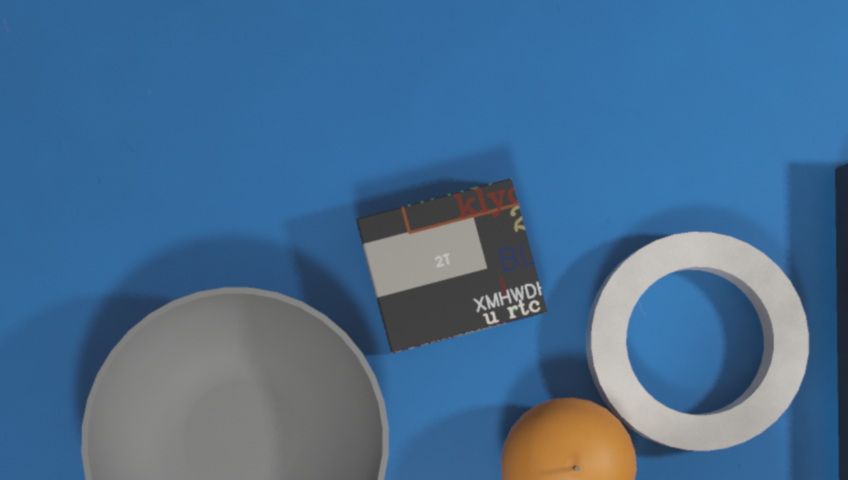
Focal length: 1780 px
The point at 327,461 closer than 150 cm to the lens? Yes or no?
yes
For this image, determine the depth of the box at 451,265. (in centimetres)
Depth: 90.3 cm.
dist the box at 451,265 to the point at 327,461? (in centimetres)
roughly 12.0 cm
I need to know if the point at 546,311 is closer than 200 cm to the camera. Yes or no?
yes
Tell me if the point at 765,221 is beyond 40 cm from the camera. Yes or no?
yes
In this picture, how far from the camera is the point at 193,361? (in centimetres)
Its depth is about 91.7 cm.
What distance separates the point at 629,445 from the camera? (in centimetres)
It's 88.3 cm away.
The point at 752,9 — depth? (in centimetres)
94.8 cm, roughly.
